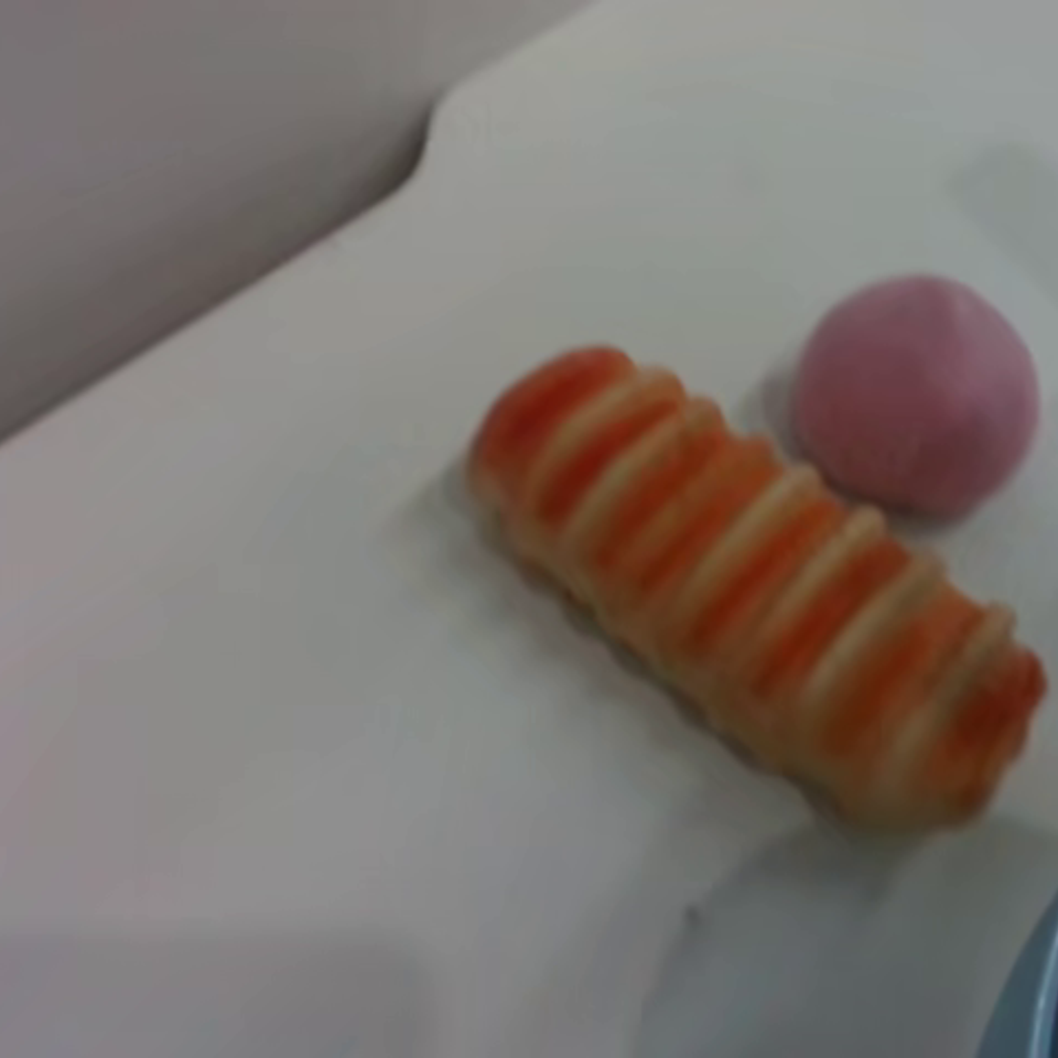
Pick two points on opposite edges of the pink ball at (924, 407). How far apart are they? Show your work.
Real size: about 6.3 cm
Edge pixels: (829, 312), (1002, 485)
Size in the image = sqrt((1002 - 829)^2 + (485 - 312)^2) = 245 px
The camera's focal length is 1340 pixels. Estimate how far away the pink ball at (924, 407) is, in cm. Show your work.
Distance from the camera = focal length * real size / size in the image = 1340 * 6.3 / 245 = 34.5 cm
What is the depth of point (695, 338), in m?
0.386
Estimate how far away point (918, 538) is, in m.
0.351
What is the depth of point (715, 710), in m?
0.292
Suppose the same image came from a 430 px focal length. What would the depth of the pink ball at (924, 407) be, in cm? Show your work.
Distance from the camera = focal length * real size / size in the image = 430 * 6.3 / 245 = 11.1 cm
